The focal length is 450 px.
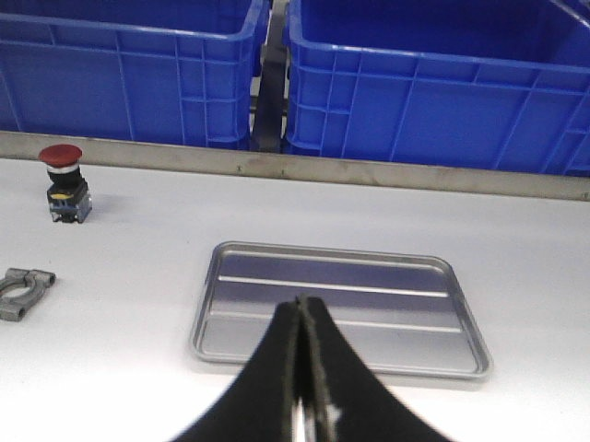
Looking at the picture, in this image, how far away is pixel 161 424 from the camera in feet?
0.986

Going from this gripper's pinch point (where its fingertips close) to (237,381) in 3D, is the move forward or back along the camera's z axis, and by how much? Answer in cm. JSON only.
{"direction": "back", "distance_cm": 3.8}

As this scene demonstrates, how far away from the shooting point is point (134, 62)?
1.680 ft

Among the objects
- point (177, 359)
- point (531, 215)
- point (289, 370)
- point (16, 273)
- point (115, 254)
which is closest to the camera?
point (289, 370)

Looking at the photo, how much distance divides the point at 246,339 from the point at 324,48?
1.041 ft

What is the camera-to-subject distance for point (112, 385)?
0.323m

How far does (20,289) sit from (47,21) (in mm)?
286

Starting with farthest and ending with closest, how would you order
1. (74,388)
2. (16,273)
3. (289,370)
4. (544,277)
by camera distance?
(544,277), (16,273), (74,388), (289,370)

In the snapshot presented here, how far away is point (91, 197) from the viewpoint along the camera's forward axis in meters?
0.522

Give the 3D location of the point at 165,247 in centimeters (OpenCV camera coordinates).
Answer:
(-12.8, 3.7, 45.9)

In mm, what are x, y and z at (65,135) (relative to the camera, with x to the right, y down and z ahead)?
(-285, -94, 577)

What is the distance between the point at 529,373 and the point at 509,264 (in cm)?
14.6

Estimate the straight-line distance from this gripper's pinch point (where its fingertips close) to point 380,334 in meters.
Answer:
0.285

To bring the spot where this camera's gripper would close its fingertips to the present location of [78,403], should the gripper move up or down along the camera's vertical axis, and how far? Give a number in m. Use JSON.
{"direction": "down", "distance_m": 0.098}

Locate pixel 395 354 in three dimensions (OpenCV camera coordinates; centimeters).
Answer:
(8.3, 11.6, 36.7)

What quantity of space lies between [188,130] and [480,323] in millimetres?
395

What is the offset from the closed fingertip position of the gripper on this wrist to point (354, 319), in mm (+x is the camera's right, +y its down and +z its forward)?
(51, 63, 277)

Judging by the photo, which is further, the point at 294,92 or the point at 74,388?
the point at 294,92

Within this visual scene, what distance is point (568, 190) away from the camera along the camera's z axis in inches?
23.94

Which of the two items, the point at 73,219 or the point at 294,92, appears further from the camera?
the point at 294,92

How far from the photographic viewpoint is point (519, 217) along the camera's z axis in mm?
570

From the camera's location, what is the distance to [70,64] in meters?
0.516

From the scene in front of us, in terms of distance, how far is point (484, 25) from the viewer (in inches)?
30.74

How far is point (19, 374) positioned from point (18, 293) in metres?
0.084

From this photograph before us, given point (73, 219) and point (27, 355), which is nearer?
point (27, 355)

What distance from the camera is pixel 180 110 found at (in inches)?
21.74

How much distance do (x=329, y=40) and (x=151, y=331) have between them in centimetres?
61.3
